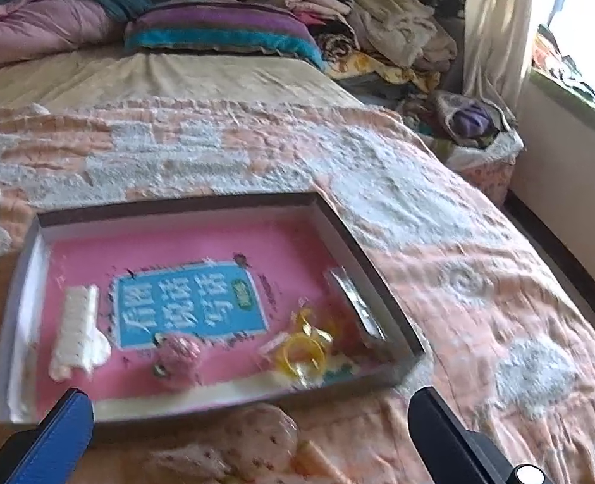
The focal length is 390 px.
Q: Tell me the distance from the viewpoint to the surface at (57, 119). Measure in mm. Answer in a sentence.
A: From the viewpoint of this photo, the surface at (57, 119) is 532 mm away.
Q: Compared to the surface at (399, 405), how much farther from the lens is the surface at (504, 154) in mm? Answer in a sentence.
A: From the camera, the surface at (504, 154) is more distant than the surface at (399, 405) by 1089 mm.
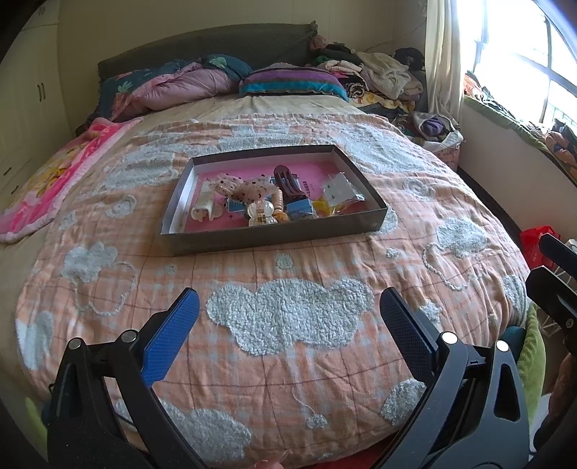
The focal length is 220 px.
Q: Tell me the distance from the viewpoint to the surface at (116, 157). Measure in mm. Answer in a sentence.
A: From the viewpoint of this photo, the surface at (116, 157) is 529 mm away.
Q: Compared to the surface at (161, 136), how much farther from the lens is the surface at (332, 95) in mm? Answer in a sentence.
A: From the camera, the surface at (332, 95) is more distant than the surface at (161, 136) by 513 mm.
